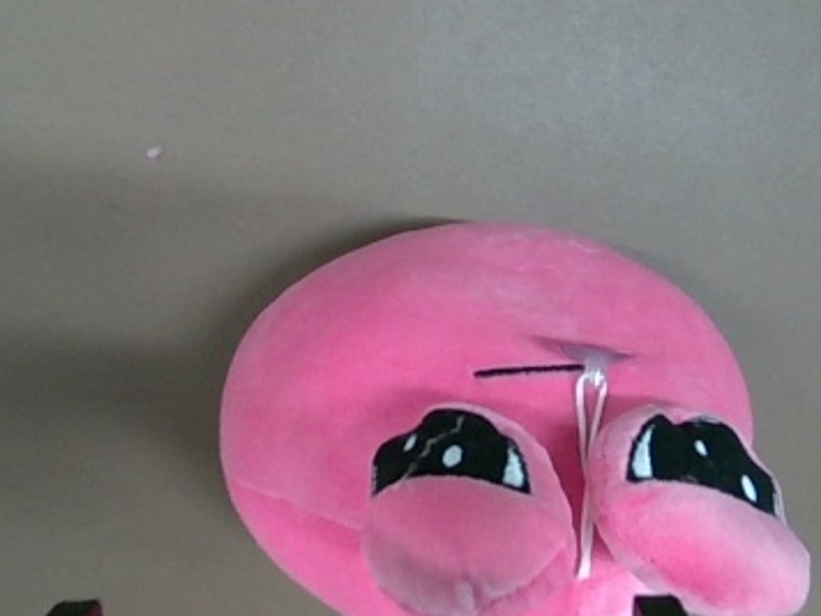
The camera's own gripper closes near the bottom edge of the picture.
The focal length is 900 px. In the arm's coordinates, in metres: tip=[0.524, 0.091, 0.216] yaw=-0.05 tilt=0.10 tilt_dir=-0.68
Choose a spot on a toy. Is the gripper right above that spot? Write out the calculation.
Toy: at (487, 425)
Where the gripper would land: (365, 498)
Offset right in the image ≈ 0.032 m
Offset up in the image ≈ 0.014 m
Image right, in the arm's axes = (cos(yaw), sin(yaw)) = (cos(-0.05), sin(-0.05)) = (0.999, -0.050)
Image up, in the arm's axes = (-sin(yaw), cos(yaw)) = (0.050, 0.999)
Move = offset right * image right + offset up * image up = 0.032 * (0.999, -0.050) + 0.014 * (0.050, 0.999) = (0.033, 0.012) m
Target = tip + move = (0.524, 0.091) + (0.033, 0.012) = (0.557, 0.103) m
Distance to move = sqrt(0.033^2 + 0.012^2) = 0.035 m
Lined up (within 0.02 m)? 0.035 >= 0.02, so no
